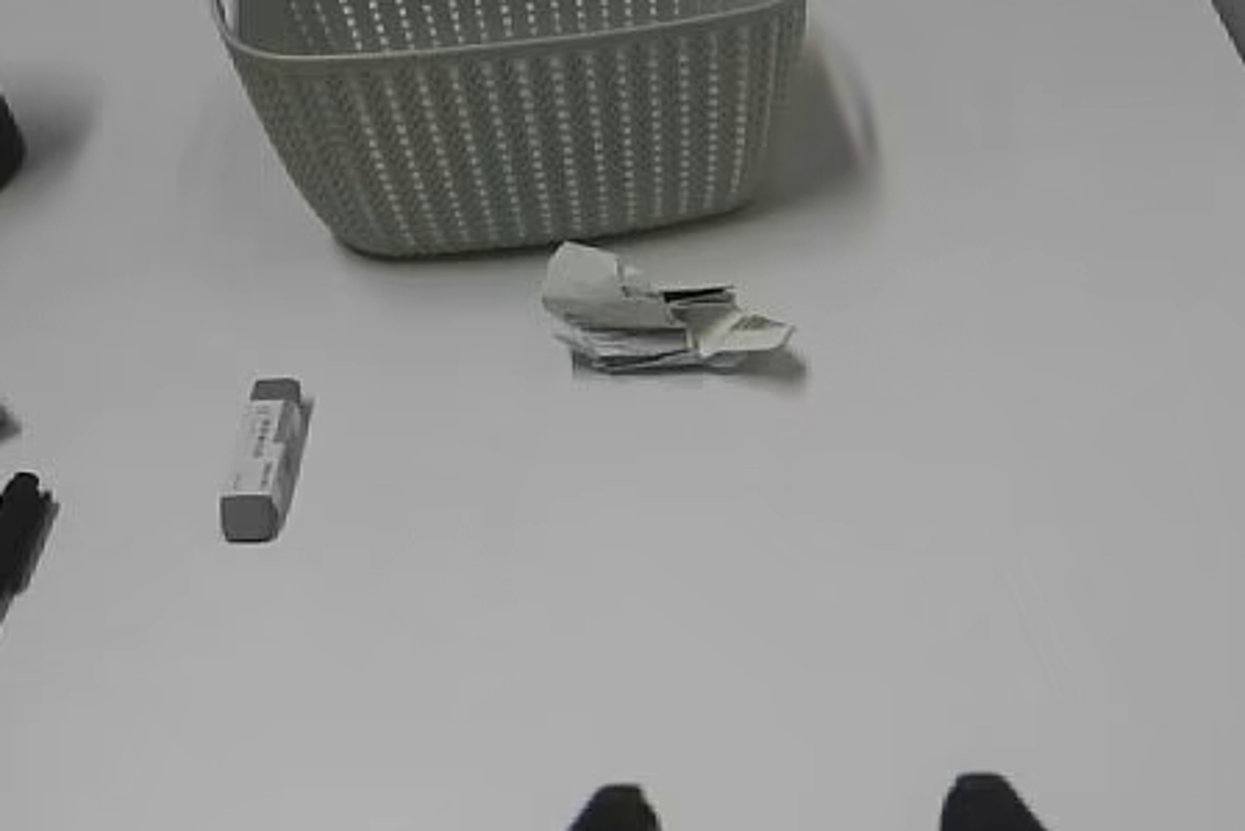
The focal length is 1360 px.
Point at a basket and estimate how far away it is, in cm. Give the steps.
Pixel: (523, 107)
Endpoints: (265, 125), (773, 125)
Size in pixels = 773 − 265 = 508 px
Actual size ≈ 17.8 cm
Depth = focal length × actual size ÷ size in pixels = 1360 × 17.8 ÷ 508 = 47.7 cm
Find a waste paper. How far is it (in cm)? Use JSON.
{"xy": [654, 301], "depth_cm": 47.7}
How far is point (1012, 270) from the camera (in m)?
0.53
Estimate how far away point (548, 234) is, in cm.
52.3
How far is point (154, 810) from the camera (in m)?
0.38
